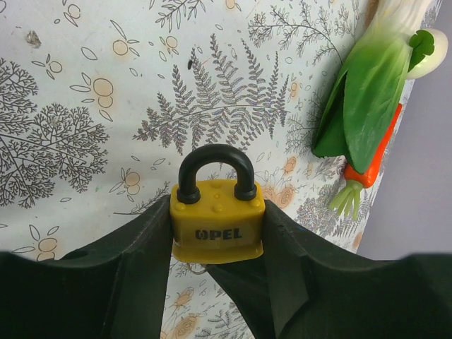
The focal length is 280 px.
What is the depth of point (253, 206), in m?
0.126
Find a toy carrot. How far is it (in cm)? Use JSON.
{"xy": [358, 181], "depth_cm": 38.5}
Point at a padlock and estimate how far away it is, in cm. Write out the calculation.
Pixel: (217, 215)
Edges: (170, 204), (264, 204)
Size in the image = 264 − 170 = 94 px
Real size ≈ 4.3 cm
Distance from the camera = focal length × real size ÷ size in the image = 280 × 4.3 ÷ 94 = 12.8 cm
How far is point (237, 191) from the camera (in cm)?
12.7
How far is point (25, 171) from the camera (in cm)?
14.0
